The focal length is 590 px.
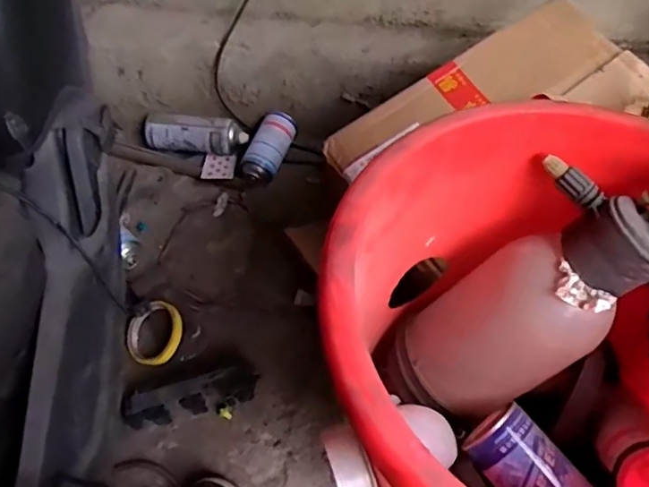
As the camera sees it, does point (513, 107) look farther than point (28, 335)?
No

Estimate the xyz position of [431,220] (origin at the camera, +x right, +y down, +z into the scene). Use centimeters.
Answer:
(9.9, -2.1, 54.9)

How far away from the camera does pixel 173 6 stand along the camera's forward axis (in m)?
1.085

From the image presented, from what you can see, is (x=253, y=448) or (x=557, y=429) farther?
(x=253, y=448)

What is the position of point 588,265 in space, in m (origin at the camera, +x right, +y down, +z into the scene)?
(0.224, 0.019, 0.501)

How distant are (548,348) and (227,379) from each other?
483mm

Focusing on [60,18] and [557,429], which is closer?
[557,429]

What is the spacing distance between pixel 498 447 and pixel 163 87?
0.905 m

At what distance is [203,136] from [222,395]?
0.517m

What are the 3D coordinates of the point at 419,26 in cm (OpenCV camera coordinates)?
(16.9, -38.7, 105.8)

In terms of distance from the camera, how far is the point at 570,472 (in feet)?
1.676

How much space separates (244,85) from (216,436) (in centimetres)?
63.4

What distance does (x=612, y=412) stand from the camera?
0.560m

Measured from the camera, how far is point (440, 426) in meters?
0.556

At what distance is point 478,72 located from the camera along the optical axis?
84.7cm

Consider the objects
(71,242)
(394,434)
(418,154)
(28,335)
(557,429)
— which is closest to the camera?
(394,434)

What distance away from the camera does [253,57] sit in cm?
108.5

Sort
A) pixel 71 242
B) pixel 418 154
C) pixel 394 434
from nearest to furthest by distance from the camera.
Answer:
pixel 394 434 < pixel 418 154 < pixel 71 242

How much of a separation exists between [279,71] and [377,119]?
0.353 meters

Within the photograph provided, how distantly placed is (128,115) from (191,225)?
326mm

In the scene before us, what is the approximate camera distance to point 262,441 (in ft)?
2.775

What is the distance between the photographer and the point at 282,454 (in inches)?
32.85

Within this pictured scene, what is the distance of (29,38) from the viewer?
644 mm
